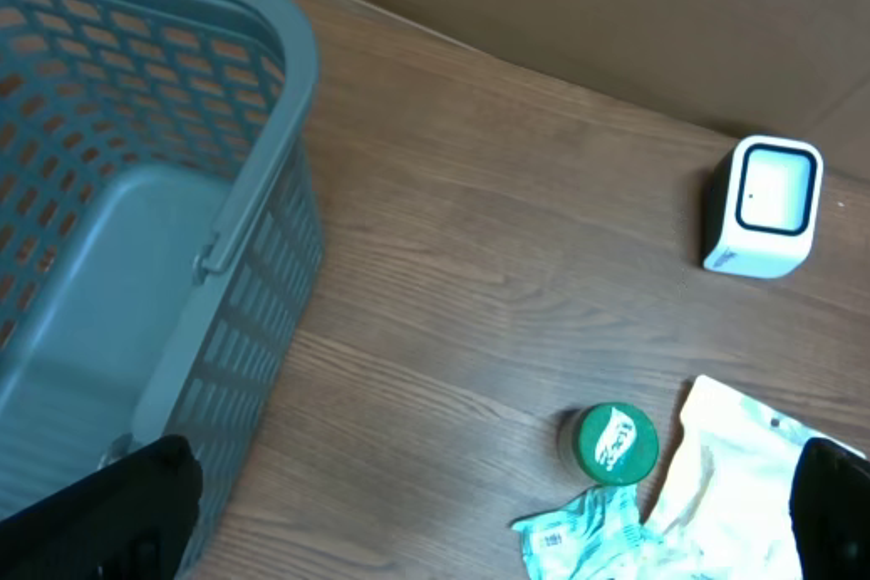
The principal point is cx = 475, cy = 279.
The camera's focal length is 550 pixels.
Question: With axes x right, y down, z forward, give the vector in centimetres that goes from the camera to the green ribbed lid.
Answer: (11.2, 12.7, 43.5)

